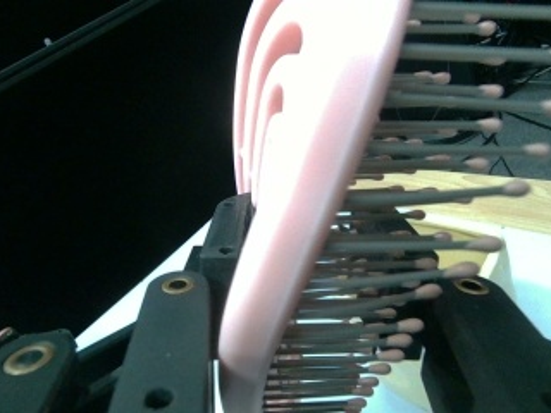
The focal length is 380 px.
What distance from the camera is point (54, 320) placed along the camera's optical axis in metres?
1.084

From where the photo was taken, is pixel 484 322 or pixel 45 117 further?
pixel 45 117

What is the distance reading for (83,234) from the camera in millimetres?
1087

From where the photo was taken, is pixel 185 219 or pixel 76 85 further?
pixel 185 219

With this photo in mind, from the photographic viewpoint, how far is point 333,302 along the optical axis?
70mm

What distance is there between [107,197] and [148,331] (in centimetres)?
115.8

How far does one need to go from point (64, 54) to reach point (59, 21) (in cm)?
9.3

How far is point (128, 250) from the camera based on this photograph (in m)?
1.183

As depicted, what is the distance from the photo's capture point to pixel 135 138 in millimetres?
1127

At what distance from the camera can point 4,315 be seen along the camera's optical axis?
99.9 centimetres

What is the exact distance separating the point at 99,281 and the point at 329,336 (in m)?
1.224

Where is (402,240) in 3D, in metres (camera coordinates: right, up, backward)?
(0.022, -0.006, -0.067)

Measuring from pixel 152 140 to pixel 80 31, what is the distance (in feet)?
1.136

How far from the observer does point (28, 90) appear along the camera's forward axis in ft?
3.085

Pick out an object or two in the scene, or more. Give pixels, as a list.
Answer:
- brush (305, 198)

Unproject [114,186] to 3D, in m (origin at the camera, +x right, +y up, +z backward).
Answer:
(-0.487, 0.060, -1.116)

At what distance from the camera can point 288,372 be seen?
8.0cm

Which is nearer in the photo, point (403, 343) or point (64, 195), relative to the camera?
point (403, 343)
